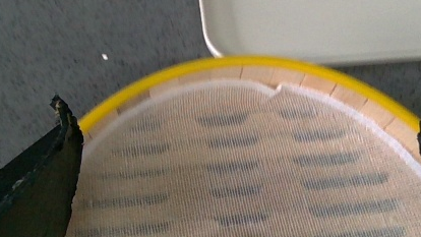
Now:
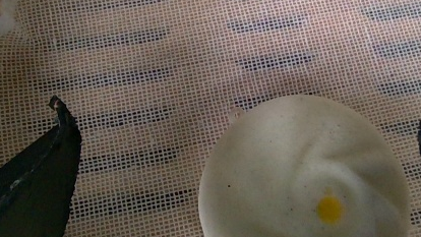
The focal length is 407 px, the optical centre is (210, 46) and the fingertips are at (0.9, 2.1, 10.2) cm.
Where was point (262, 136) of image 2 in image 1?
out of view
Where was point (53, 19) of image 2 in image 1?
[91, 186]
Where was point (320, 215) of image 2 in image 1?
out of view
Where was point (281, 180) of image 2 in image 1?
out of view
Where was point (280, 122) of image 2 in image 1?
out of view
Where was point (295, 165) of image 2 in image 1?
out of view
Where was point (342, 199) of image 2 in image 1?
out of view
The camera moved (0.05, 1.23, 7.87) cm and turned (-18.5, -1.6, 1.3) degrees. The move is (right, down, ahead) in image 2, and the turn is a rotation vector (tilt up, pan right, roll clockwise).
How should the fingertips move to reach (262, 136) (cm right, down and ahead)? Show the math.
Same point in image 1: out of view, so can't triangulate
Estimated depth ≈ 10.2 cm
Right of the camera = (x - centre x) * depth / focal length = (262 - 210) * 10.2 / 407 = 1.3 cm
Down from the camera = (y - centre y) * depth / focal length = (136 - 46) * 10.2 / 407 = 2.3 cm
From the fingertips = (right, down, depth) - fingertips = (1.3, 2.3, 10.2) - (0.9, 2.1, 10.2) = (0.4, 0.2, 0.0) cm
Between the fingers? yes
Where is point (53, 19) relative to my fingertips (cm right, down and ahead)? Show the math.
Same point in image 1: (91, 186)
Lens distortion: small
Without the rotation = (91, 186) rotated by (18.5, 1.6, -1.3) degrees = (111, 51)
Disparity in x = 111 - 53 = 58 px
Pixels from centre = 111 - 210 = -99 px
Depth = (focal length * move right - pixels from centre * move ahead) / disparity = (407 * 0.05 - (-99) * 7.87) / 58 = (20.35 - (-779.13)) / 58 = 799.48 / 58 = 13.8 cm
Right of the camera = (x - centre x) * depth / focal length = (53 - 210) * 13.8 / 407 = -5.3 cm
Down from the camera = (y - centre y) * depth / focal length = (19 - 46) * 13.8 / 407 = -0.9 cm
From the fingertips = (right, down, depth) - fingertips = (-5.3, -0.9, 13.8) - (0.9, 2.1, 10.2) = (-6.2, -3.0, 3.6) cm
Between the fingers? no
